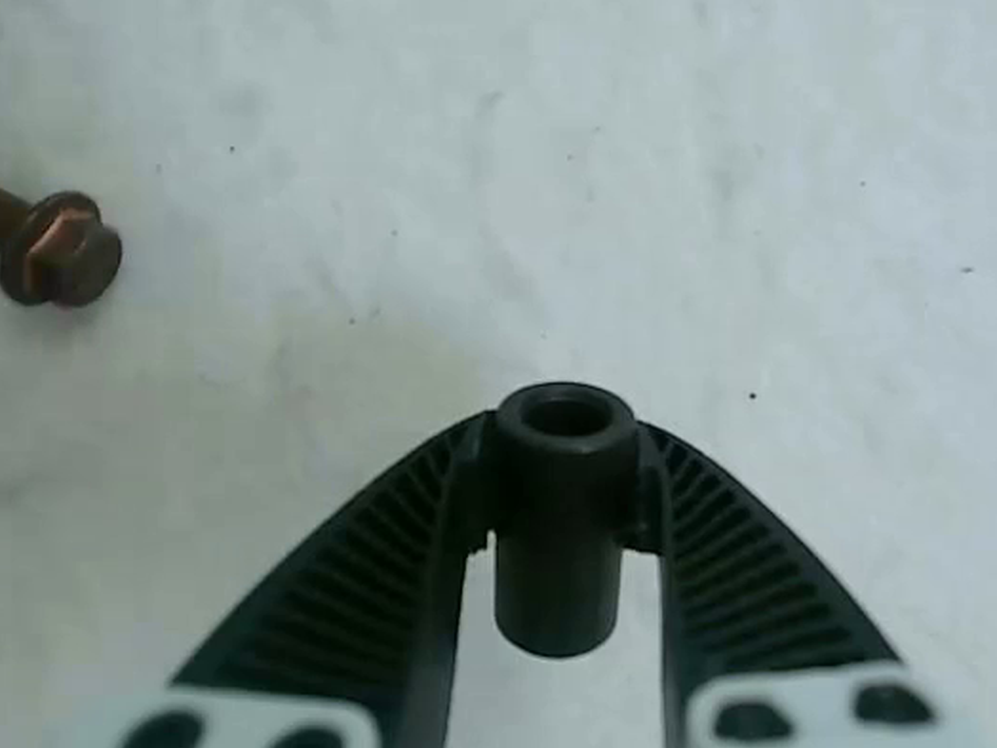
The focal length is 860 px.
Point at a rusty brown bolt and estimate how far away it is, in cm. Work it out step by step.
Position in the image: (59, 254)
Opposite edges: (47, 302), (52, 196)
Apparent size = √((52 - 47)² + (302 - 196)²) = 106 px
Actual size ≈ 1.9 cm
Distance = focal length × actual size / apparent size = 860 × 1.9 / 106 = 15.4 cm
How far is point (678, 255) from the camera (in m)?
0.17
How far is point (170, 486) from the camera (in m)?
0.16
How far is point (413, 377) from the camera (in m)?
0.16
